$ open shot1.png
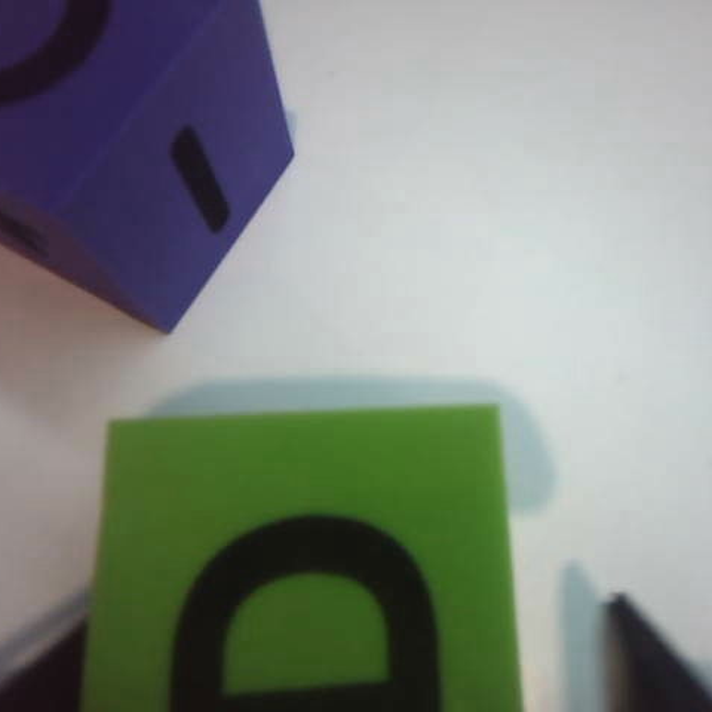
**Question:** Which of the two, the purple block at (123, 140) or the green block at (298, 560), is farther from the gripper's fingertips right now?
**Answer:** purple block

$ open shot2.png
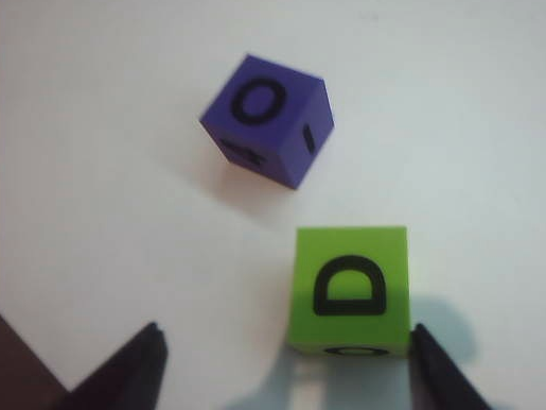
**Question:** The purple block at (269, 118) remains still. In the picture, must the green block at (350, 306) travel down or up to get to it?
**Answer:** up

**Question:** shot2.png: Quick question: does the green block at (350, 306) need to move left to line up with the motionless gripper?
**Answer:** Yes.

